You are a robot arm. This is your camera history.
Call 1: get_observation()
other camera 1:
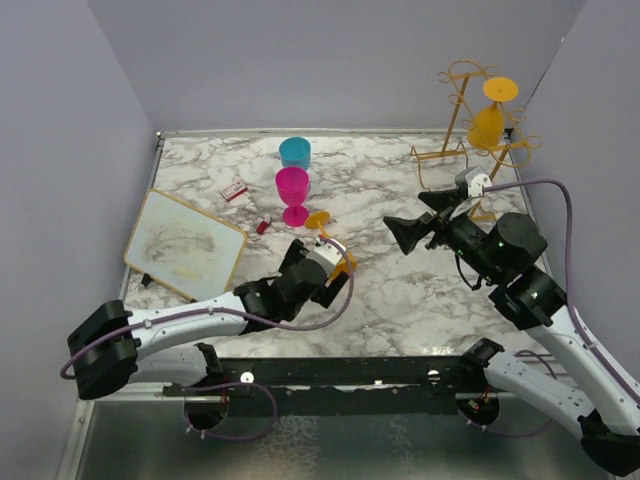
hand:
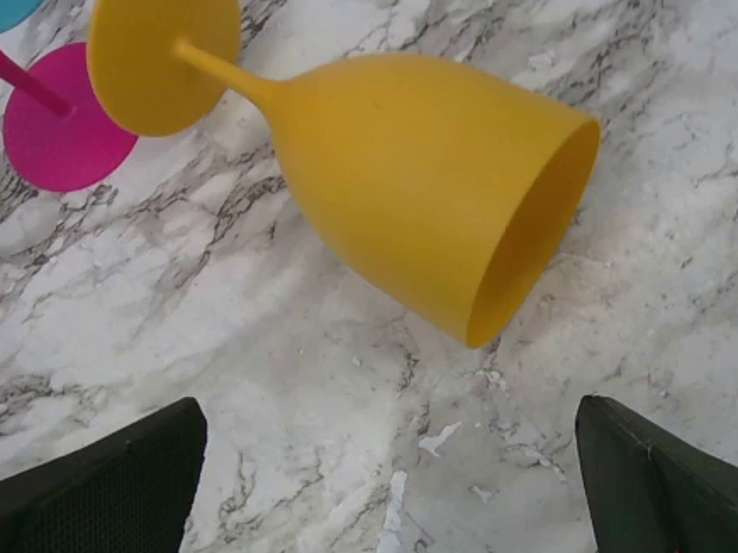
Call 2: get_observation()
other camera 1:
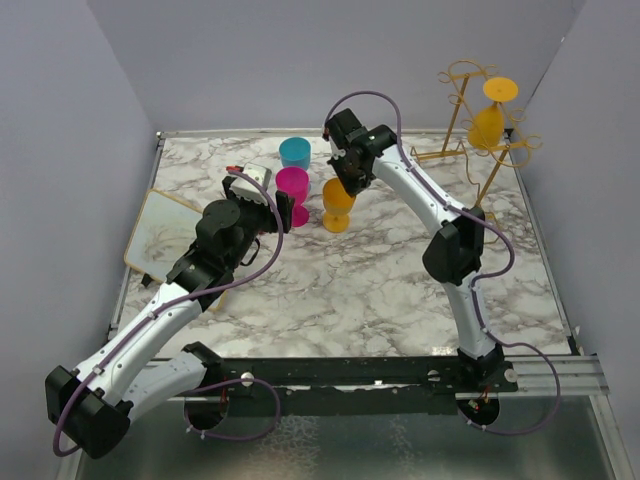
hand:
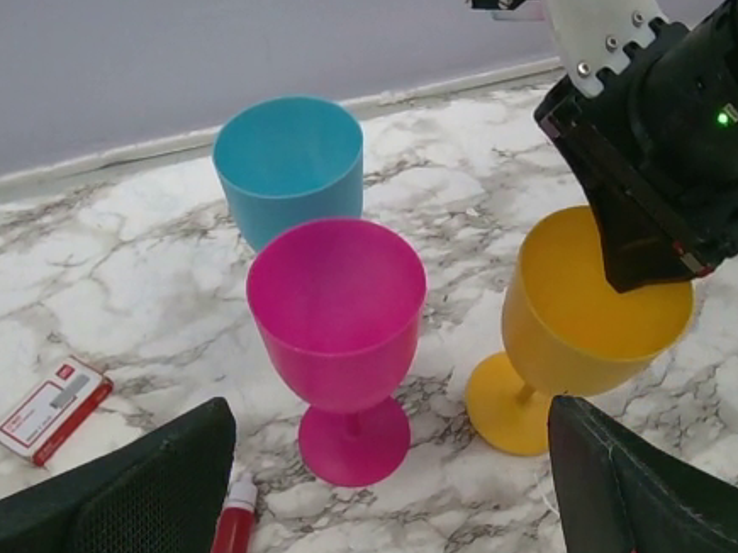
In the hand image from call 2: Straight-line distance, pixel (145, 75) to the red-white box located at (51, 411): 29.7 centimetres.
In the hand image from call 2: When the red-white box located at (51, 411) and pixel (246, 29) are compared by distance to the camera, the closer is the red-white box located at (51, 411).
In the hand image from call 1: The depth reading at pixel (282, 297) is 27.7 centimetres.
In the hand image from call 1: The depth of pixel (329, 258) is 27.6 centimetres.
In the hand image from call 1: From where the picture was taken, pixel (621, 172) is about 25.2 centimetres away.
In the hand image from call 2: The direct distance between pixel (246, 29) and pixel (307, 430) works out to 35.0 centimetres.
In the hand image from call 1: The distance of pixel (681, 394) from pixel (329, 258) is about 14.5 centimetres.
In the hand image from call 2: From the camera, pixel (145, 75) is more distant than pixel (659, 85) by 35.3 centimetres.
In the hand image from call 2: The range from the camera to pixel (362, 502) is 41.4 centimetres.
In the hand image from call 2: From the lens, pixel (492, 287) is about 51.8 centimetres away.
